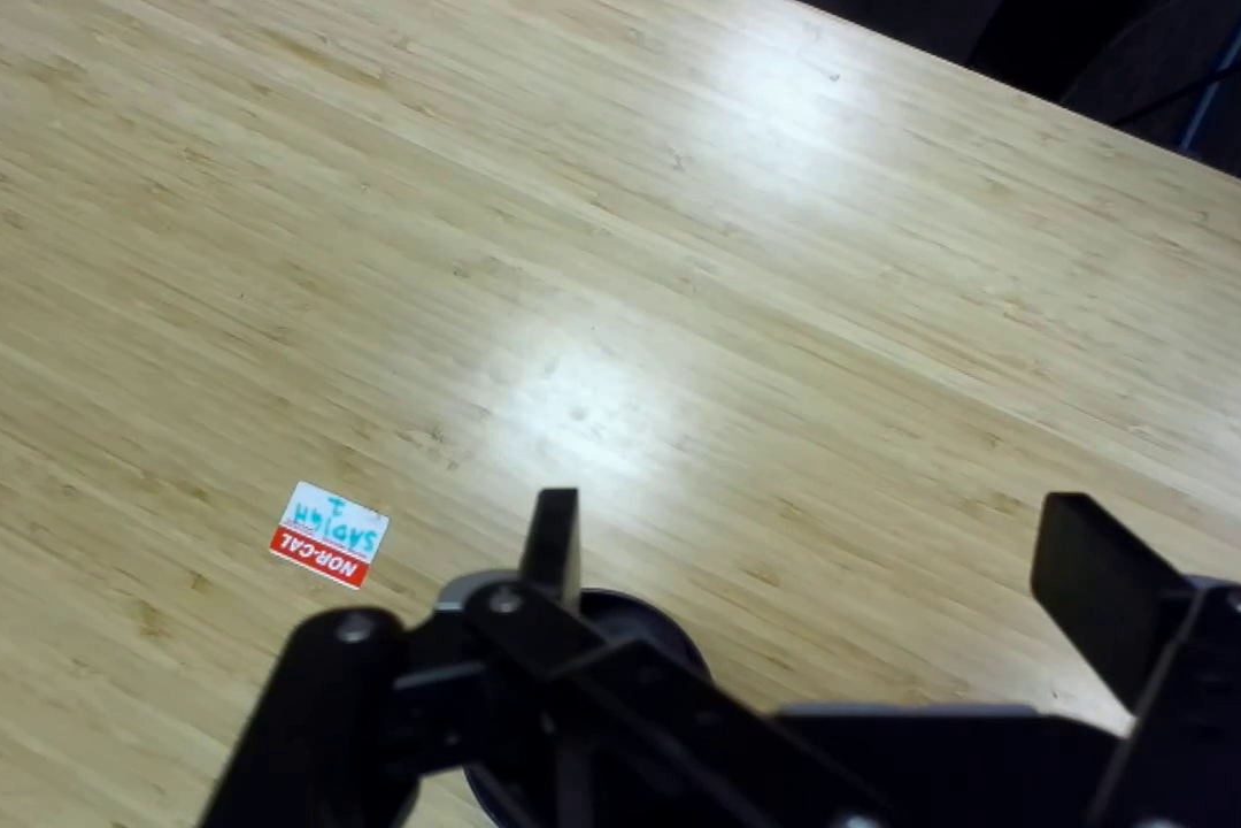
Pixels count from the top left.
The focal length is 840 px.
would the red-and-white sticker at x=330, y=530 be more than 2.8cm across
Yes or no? yes
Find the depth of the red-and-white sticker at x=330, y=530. It's roughly 41.2cm from the lens.
